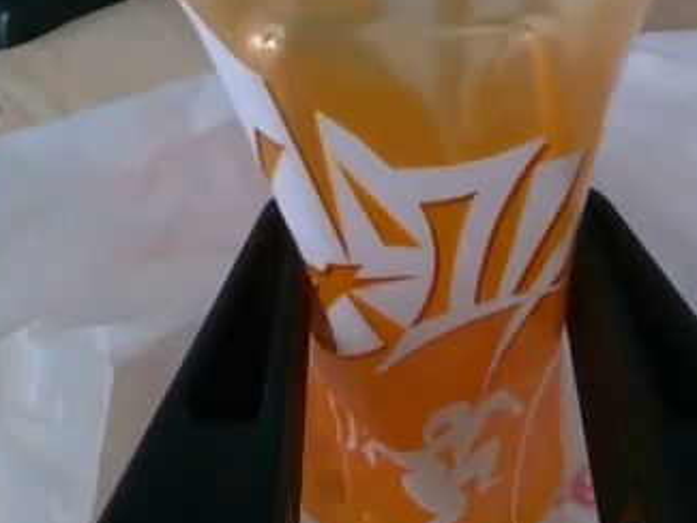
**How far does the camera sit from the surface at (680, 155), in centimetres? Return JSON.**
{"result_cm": 19.2}

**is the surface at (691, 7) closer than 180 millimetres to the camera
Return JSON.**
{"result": false}

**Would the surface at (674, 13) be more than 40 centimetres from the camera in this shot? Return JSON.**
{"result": false}

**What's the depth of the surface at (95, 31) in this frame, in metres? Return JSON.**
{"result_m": 0.305}

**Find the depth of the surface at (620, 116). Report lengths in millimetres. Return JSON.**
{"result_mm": 199}

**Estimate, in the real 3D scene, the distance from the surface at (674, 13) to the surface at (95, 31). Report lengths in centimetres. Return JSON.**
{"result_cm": 25.7}

